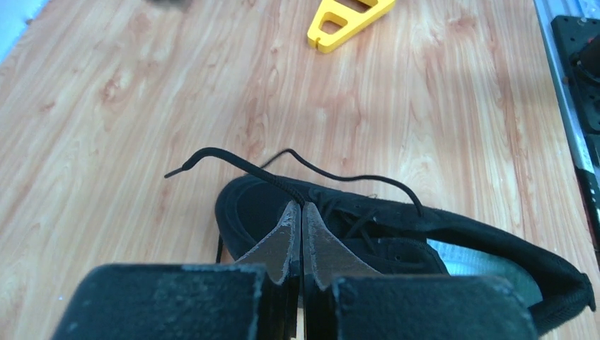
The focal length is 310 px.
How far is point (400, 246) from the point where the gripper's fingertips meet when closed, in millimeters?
87

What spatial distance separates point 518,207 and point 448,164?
0.275ft

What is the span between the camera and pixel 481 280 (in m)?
0.034

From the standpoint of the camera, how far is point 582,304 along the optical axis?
0.575 feet

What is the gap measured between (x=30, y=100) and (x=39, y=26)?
0.126 meters

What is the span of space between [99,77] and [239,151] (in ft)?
0.691

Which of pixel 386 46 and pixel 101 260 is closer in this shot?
pixel 101 260

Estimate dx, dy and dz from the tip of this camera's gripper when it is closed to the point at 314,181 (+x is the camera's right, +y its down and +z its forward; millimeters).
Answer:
(11, -8, 179)

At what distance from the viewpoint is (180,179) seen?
0.324 metres

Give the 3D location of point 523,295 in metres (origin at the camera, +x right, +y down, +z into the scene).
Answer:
(0.165, 0.092, 0.228)

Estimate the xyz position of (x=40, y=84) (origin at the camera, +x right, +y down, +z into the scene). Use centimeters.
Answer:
(-32.4, -10.8, 37.0)

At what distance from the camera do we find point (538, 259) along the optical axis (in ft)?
0.641

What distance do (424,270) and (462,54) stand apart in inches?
13.58

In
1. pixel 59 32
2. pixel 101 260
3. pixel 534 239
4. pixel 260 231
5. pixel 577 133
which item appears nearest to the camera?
pixel 260 231

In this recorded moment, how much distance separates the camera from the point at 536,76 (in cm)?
40.2

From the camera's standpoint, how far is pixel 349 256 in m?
0.085

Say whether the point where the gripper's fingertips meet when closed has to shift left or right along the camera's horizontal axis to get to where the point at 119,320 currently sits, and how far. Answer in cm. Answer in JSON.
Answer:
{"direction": "left", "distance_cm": 1.7}

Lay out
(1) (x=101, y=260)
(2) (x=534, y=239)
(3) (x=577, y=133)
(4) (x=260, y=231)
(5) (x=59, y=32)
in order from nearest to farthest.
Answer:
(4) (x=260, y=231) → (1) (x=101, y=260) → (2) (x=534, y=239) → (3) (x=577, y=133) → (5) (x=59, y=32)

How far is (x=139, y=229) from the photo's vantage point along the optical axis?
0.987 feet

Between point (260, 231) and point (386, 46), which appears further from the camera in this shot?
point (386, 46)

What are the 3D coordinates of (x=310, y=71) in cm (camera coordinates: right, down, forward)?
(0.7, -12.9, 39.2)

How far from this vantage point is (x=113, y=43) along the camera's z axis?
40.2cm

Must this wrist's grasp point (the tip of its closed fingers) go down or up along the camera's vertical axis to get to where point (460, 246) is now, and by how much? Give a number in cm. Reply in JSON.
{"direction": "down", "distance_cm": 4.3}

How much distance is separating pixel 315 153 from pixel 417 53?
8.28 inches

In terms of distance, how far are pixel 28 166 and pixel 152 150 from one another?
13.0 centimetres

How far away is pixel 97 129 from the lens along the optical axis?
347mm

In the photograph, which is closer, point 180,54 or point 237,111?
point 237,111
